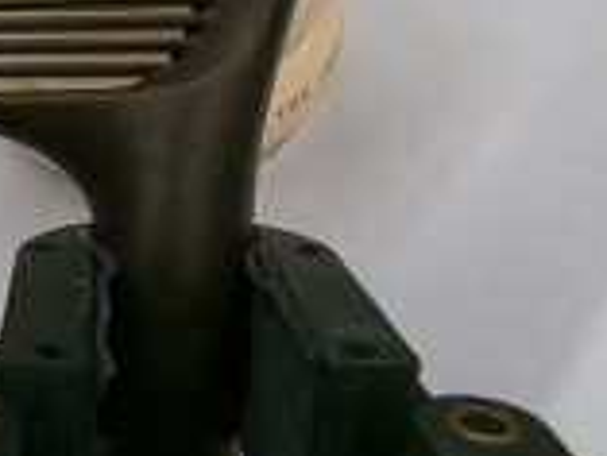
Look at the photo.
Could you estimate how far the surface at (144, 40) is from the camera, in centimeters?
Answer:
9.9 centimeters
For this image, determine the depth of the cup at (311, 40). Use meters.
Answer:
0.216 meters
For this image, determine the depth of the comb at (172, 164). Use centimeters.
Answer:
9.7 centimeters
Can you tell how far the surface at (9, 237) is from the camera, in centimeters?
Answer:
21.5 centimeters
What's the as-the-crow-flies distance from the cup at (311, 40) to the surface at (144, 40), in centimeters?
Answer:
12.0 centimeters
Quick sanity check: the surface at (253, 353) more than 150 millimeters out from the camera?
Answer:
no
